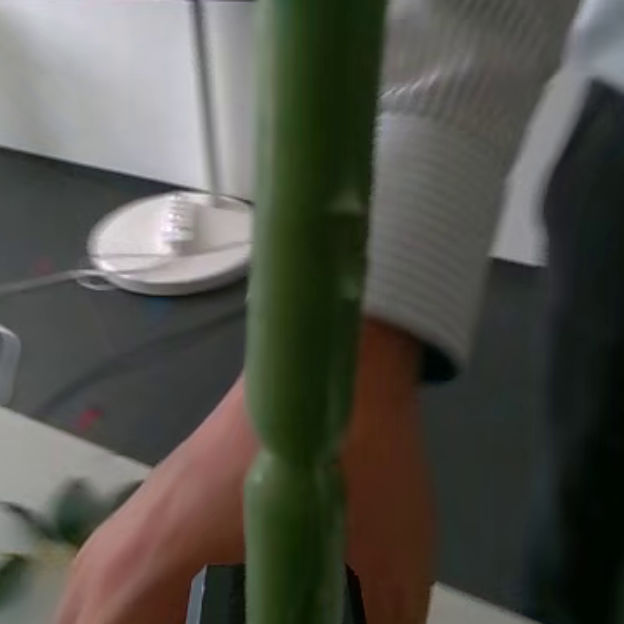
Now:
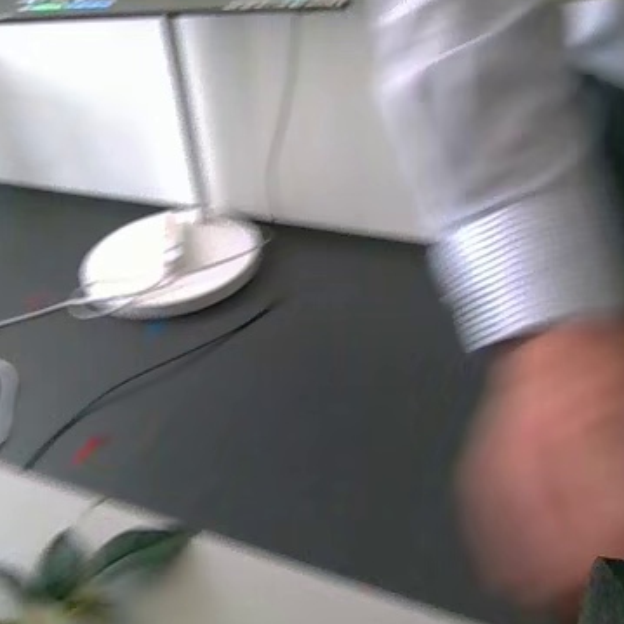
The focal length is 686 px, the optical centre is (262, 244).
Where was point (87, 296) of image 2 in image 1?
[95, 268]
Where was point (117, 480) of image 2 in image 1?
[112, 449]
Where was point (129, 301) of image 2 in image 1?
[136, 277]
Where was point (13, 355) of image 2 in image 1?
[14, 323]
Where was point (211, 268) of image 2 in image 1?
[218, 252]
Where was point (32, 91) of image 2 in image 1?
[55, 62]
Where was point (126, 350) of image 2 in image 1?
[128, 324]
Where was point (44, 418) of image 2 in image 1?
[44, 383]
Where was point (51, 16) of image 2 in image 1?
out of view
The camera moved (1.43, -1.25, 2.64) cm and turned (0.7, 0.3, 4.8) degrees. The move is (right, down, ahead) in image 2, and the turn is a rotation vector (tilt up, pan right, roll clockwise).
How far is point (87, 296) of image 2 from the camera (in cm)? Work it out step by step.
Same point in image 1: (95, 268)
Lens distortion: small
Without the rotation = (95, 268) rotated by (-0.7, -0.3, -4.8) degrees = (94, 290)
Shift in x = 94 - 87 = 7 px, too small to triangulate
Depth ≈ 209.4 cm
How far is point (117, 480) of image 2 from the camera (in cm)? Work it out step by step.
Same point in image 1: (112, 449)
Lens distortion: small
Without the rotation = (112, 449) rotated by (-0.7, -0.3, -4.8) degrees = (126, 470)
Shift in y = 470 - 480 = -10 px
Pixels from centre = 470 - 244 = 226 px
Depth = (focal length × move down - pixels from centre × move ahead) / shift = (686 × (-1.25) - 226 × 2.64) / (-10) = (-857.5 - 596.64) / (-10) = -1454.14 / (-10) = 145.4 cm
